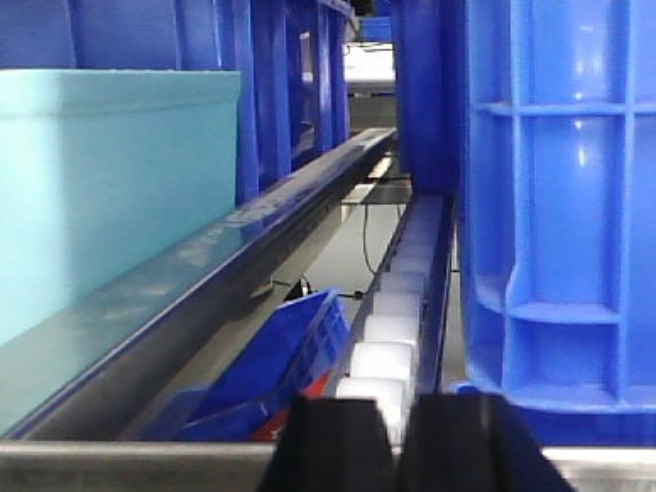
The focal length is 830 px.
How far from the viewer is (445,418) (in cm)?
10.5

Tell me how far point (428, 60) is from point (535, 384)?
0.429 metres

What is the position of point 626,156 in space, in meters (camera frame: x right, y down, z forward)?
(0.080, -0.024, 0.220)

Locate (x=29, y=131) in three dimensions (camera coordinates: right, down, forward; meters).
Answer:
(-0.104, -0.040, 0.302)

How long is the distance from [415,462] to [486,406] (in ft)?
0.054

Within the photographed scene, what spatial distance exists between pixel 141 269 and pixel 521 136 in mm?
201

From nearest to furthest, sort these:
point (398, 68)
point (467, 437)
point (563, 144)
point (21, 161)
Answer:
1. point (467, 437)
2. point (563, 144)
3. point (21, 161)
4. point (398, 68)

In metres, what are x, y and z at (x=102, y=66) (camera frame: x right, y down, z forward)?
(-0.142, -0.113, 0.539)

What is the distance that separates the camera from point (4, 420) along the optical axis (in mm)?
223

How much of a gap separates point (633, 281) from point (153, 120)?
9.29 inches

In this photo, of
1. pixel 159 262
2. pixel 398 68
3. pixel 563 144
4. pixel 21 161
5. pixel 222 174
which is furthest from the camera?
pixel 398 68

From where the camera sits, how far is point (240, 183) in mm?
542

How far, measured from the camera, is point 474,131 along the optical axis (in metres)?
0.251

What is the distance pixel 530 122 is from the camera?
22.6cm

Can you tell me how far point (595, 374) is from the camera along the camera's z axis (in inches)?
9.91

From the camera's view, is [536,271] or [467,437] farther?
[536,271]

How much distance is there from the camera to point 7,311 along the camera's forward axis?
32.4cm

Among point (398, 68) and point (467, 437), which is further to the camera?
point (398, 68)

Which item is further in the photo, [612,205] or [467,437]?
[612,205]

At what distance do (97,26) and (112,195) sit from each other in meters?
0.221

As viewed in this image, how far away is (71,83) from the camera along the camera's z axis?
30.8 centimetres

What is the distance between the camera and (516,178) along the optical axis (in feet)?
0.746

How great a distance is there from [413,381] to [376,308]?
0.076m
